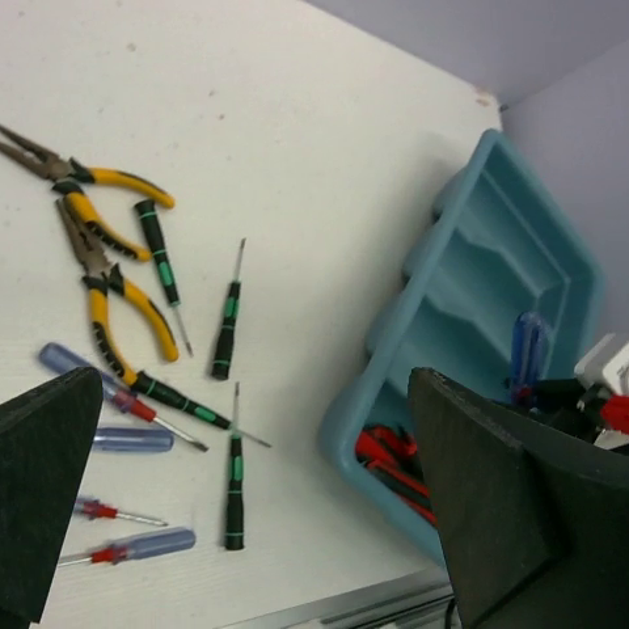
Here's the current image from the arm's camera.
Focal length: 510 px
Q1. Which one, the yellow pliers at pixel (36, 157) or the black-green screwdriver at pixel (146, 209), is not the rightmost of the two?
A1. The yellow pliers

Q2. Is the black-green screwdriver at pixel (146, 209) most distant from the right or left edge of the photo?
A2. Right

